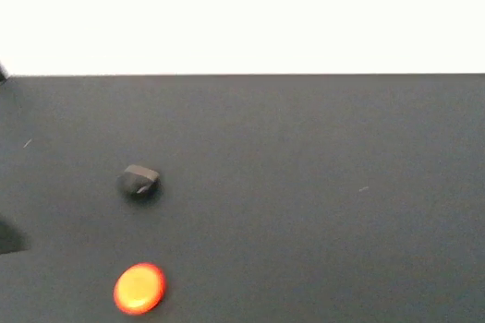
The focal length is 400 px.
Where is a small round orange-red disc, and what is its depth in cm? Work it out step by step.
Pixel: (139, 290)
Endpoints: (120, 309), (159, 270)
Span in pixels = √((159 − 120)² + (309 − 270)²) = 55 px
Physical span ≈ 5.4 cm
Distance = focal length × physical span / span in pixels = 400 × 5.4 / 55 = 39.3 cm
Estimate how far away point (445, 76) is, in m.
0.564
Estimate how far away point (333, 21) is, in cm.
57.0
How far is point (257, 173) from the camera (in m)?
0.498
